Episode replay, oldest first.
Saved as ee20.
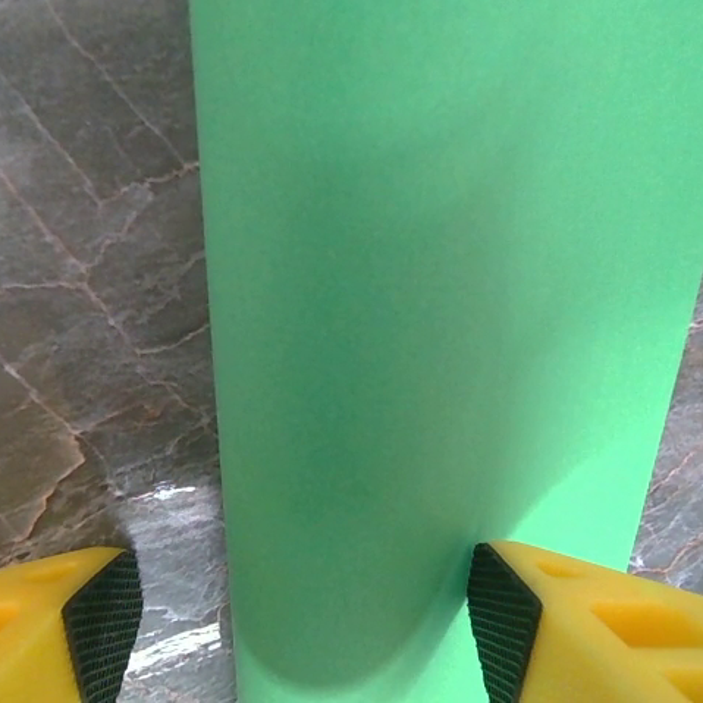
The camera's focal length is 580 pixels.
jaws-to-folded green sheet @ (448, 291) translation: 0.8 in to the right, 1.7 in up and 0.4 in forward
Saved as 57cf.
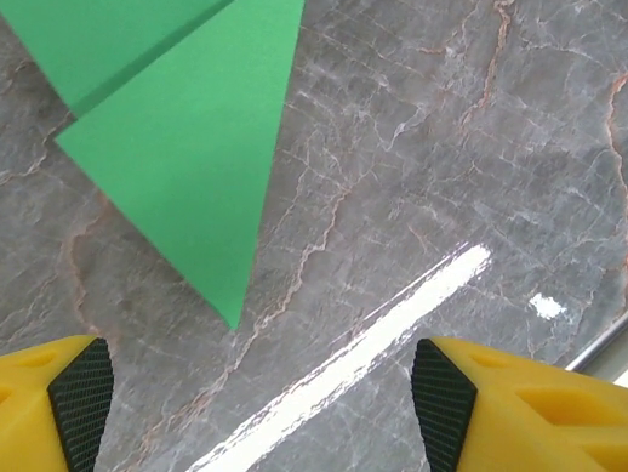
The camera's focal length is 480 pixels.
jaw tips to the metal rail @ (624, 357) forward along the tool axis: 3.3 in
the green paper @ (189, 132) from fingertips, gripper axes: 0.9 in to the left, 0.9 in up and 2.7 in forward
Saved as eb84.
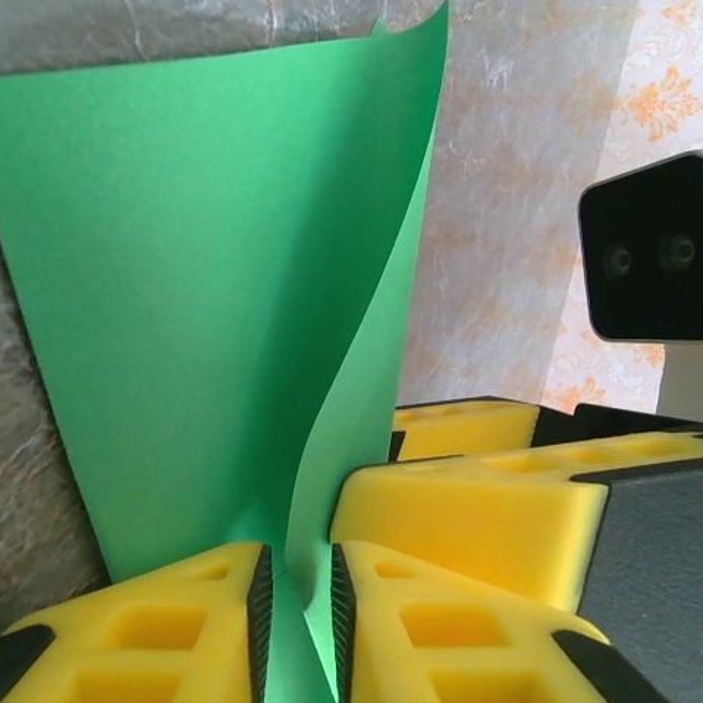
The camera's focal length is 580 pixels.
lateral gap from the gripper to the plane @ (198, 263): 0.6 in to the left
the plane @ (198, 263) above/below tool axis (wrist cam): 1.9 in up
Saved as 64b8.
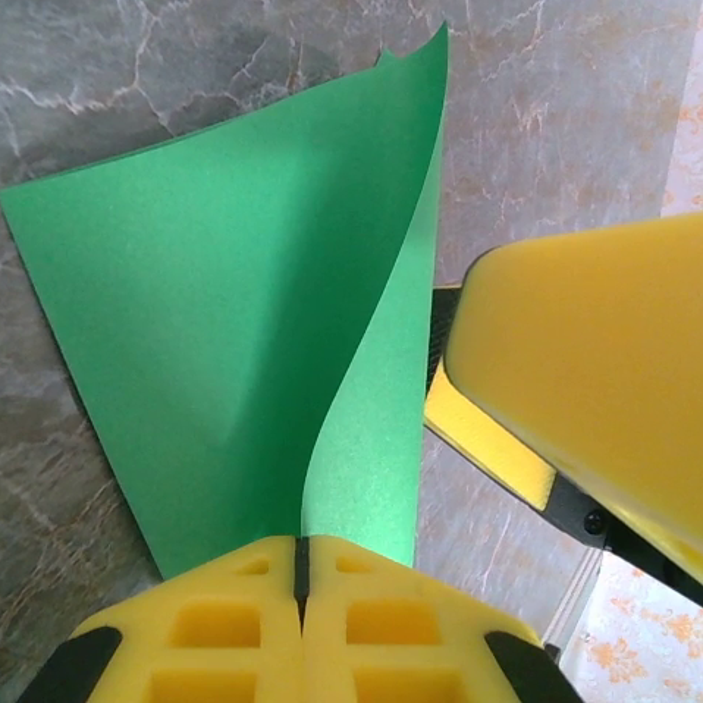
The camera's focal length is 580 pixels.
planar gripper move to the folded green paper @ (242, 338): 0.4 in to the left and 1.3 in up
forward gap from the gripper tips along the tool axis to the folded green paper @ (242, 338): 0.6 in
